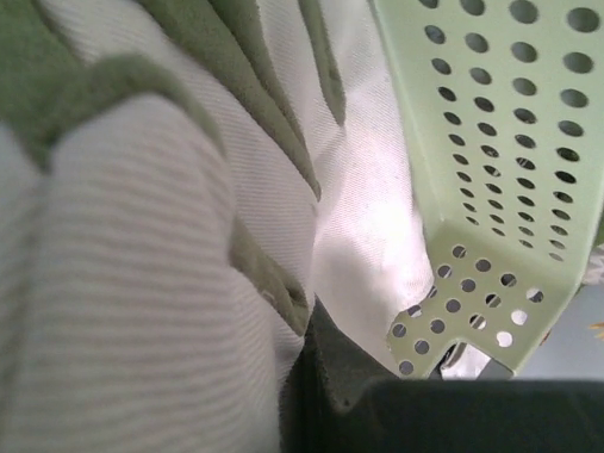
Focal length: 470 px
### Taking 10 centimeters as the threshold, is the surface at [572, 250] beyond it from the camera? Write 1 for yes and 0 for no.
1

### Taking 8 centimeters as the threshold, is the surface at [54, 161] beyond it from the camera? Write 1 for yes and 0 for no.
0

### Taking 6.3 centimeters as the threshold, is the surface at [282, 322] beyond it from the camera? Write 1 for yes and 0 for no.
1

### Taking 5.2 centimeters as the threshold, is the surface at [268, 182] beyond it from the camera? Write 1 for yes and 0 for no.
1

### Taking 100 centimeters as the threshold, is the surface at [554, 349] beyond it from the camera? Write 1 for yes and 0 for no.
0

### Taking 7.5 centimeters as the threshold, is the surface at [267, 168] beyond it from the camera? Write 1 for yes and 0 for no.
1

